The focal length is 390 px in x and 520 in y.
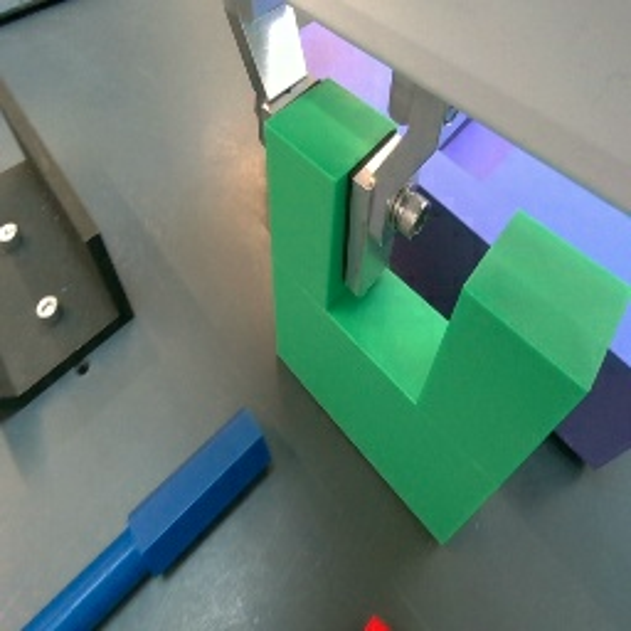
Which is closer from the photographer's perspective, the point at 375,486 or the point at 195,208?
the point at 375,486

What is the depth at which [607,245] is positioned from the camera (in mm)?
167

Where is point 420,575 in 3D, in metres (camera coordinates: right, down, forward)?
(0.046, 0.080, 0.157)

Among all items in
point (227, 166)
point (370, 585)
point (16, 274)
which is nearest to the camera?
point (370, 585)

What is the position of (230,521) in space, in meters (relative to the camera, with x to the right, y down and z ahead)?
(-0.033, 0.065, 0.162)

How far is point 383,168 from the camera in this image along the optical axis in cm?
11.0

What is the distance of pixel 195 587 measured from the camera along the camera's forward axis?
150 millimetres

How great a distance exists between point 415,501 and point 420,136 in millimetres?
111

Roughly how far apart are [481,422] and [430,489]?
4.7 centimetres

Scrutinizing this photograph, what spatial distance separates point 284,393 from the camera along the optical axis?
18.8cm

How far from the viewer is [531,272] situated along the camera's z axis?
0.098 meters

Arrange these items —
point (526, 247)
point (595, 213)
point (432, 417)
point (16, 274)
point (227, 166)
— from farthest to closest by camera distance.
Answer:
point (227, 166)
point (16, 274)
point (595, 213)
point (432, 417)
point (526, 247)

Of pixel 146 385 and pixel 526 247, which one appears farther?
pixel 146 385

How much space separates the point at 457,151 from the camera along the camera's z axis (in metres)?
0.222

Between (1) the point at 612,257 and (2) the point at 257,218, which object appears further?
(2) the point at 257,218

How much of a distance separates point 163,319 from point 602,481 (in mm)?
222

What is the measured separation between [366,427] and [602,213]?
0.435 ft

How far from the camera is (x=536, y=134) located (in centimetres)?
6.4

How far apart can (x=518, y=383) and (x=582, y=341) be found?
0.016 m

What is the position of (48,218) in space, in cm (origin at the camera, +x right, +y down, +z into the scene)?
(-15.0, -4.2, 22.0)

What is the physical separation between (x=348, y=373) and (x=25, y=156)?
22.2 centimetres

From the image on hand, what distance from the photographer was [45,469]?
0.167m

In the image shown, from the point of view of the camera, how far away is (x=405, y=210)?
117 millimetres
